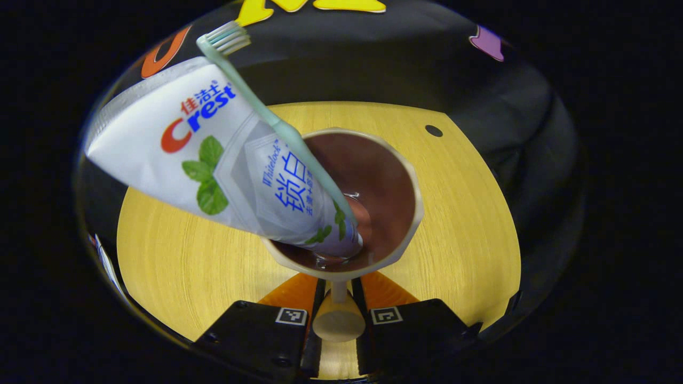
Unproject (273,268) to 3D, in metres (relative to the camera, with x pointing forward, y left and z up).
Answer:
(0.204, 0.090, -0.113)

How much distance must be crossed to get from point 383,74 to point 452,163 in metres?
0.295

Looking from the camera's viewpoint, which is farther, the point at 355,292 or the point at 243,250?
the point at 243,250

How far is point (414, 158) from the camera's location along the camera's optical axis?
31.2cm

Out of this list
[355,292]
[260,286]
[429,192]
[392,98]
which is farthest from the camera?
[392,98]

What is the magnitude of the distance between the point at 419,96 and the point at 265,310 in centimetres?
56.7

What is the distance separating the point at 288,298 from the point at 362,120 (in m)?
0.403

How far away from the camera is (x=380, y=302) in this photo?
7.5 cm

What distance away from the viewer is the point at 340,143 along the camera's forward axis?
3.99 inches

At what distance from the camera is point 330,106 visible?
1.257 ft

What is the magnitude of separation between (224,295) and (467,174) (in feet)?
1.716

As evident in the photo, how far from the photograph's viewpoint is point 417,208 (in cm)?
8.0

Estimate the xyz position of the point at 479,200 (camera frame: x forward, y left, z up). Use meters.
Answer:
(0.267, -0.292, -0.009)

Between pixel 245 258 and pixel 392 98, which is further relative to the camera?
pixel 392 98

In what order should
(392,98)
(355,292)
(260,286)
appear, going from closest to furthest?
(355,292), (260,286), (392,98)

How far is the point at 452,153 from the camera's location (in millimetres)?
332

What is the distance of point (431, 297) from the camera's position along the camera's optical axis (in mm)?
182

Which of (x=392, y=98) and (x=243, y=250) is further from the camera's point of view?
(x=392, y=98)

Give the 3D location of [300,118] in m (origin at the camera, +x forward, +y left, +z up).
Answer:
(0.351, 0.089, 0.205)

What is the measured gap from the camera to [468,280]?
19.0 cm

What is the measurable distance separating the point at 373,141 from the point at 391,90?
1.348ft

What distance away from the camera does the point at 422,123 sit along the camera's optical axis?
0.385 m

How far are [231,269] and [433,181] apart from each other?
0.381 metres
